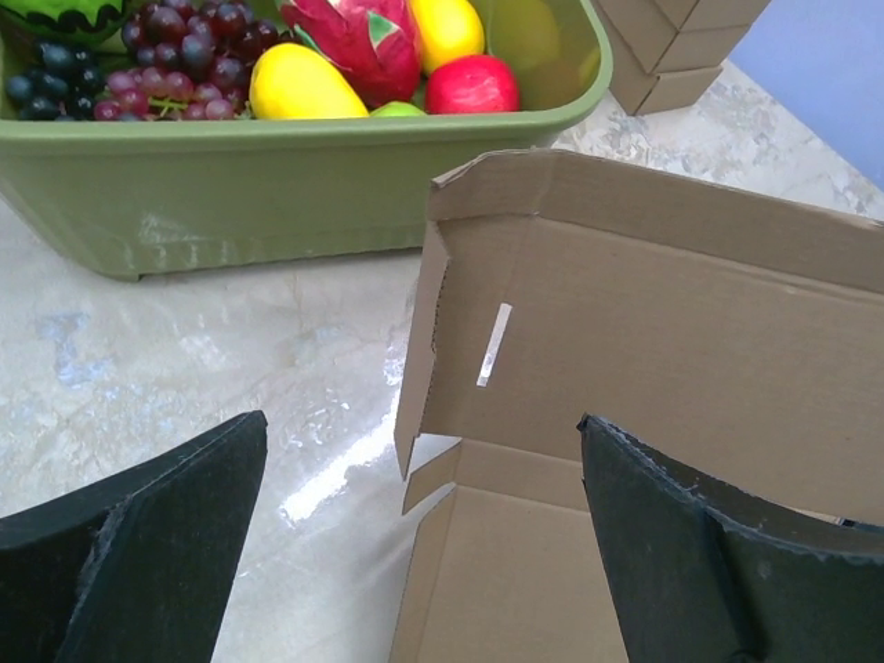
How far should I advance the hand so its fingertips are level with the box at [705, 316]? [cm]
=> Still 6.7 cm.
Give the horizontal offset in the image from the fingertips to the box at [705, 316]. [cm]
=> Close to 11.0 cm to the right.
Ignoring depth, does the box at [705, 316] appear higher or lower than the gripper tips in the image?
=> In the image, the box at [705, 316] appears higher than the gripper tips.
